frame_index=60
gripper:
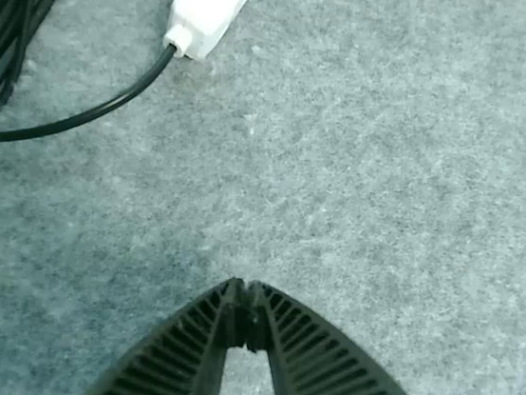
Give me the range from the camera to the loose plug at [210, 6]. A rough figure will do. Approximately 17 centimeters.
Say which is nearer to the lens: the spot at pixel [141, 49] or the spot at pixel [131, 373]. The spot at pixel [131, 373].
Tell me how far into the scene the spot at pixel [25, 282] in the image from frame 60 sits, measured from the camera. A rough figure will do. Approximately 15 centimeters.
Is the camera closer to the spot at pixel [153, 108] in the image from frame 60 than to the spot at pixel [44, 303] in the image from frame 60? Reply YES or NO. NO.
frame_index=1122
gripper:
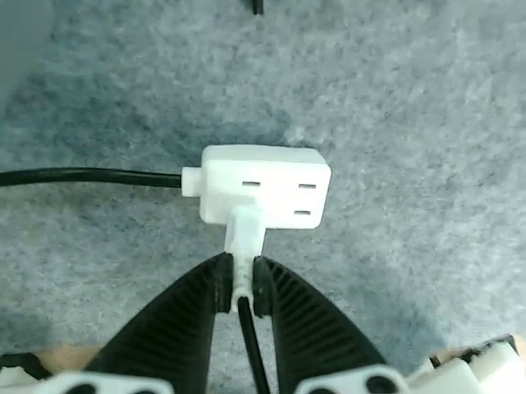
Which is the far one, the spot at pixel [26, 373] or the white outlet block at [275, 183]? The spot at pixel [26, 373].
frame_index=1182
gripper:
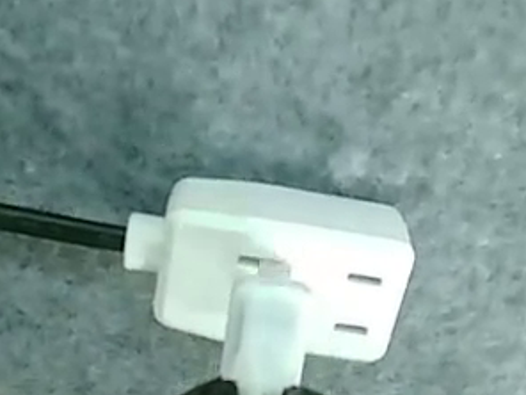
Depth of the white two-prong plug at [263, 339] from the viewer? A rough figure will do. Approximately 13 centimeters.
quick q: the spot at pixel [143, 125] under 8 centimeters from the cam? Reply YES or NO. NO.
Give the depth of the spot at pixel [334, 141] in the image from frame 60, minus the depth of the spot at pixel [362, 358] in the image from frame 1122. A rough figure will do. 10 centimeters.
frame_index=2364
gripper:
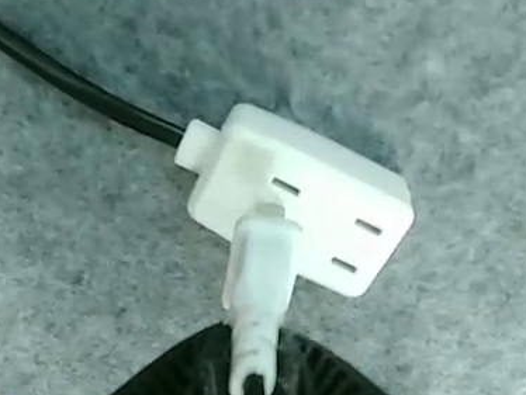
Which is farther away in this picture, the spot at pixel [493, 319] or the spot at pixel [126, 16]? The spot at pixel [493, 319].
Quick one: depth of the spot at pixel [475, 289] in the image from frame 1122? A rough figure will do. Approximately 20 centimeters.
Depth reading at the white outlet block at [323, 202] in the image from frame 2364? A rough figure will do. Approximately 14 centimeters.
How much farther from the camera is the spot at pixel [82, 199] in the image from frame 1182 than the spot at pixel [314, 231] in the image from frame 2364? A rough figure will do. 3 centimeters.
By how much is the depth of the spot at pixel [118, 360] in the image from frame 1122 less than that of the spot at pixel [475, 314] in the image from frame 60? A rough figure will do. 8 centimeters.
